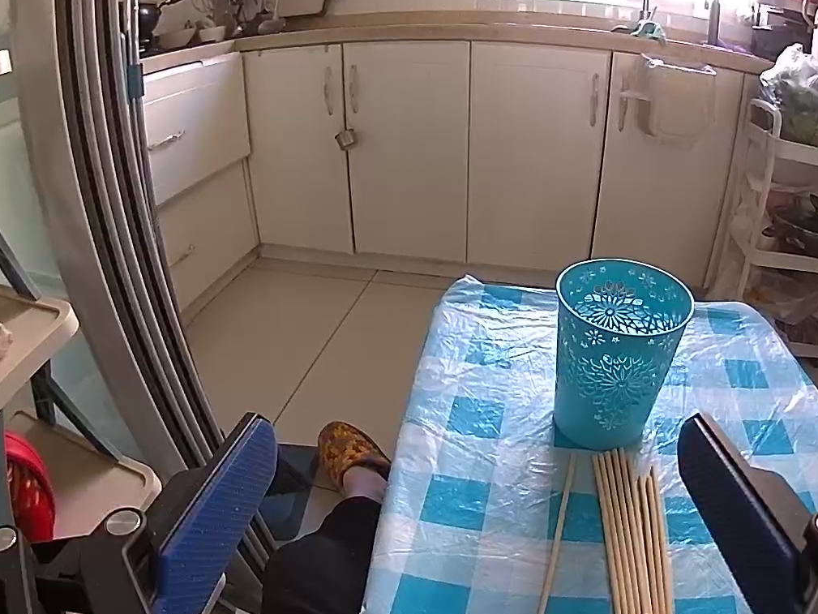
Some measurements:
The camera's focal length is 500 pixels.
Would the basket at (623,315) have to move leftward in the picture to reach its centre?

yes

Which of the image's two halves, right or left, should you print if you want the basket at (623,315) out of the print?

left

